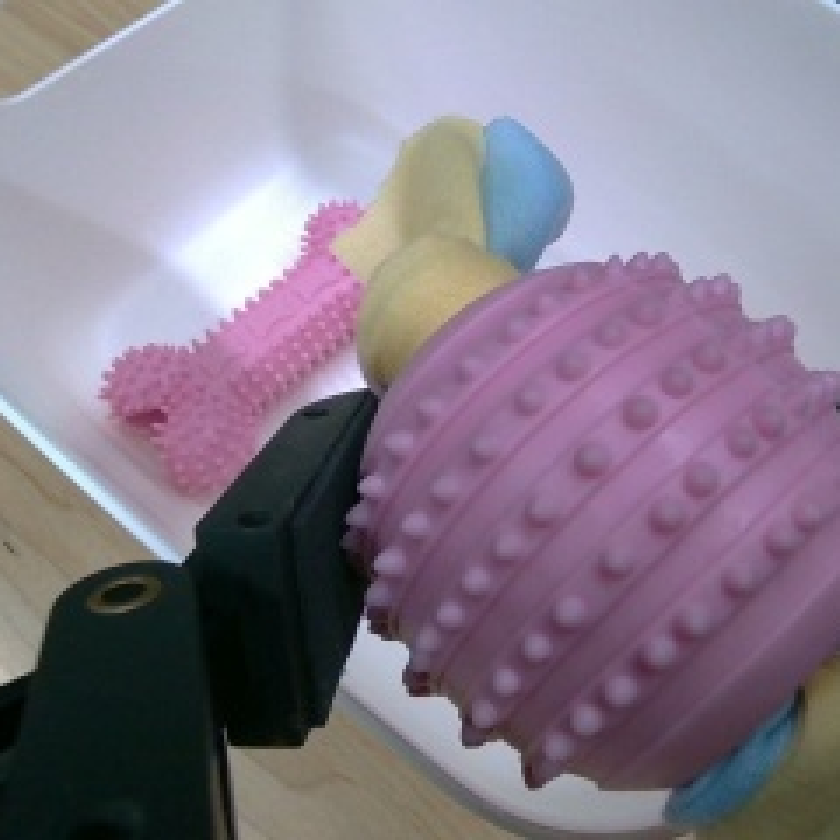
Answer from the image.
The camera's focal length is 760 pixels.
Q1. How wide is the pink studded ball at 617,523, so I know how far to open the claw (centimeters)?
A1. 4.7

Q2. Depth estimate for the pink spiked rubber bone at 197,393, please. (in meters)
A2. 0.247

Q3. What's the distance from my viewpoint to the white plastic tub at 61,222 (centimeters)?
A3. 25.1

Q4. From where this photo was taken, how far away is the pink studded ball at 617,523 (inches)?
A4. 2.5

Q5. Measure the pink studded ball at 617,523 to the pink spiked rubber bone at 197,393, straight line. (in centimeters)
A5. 21.8

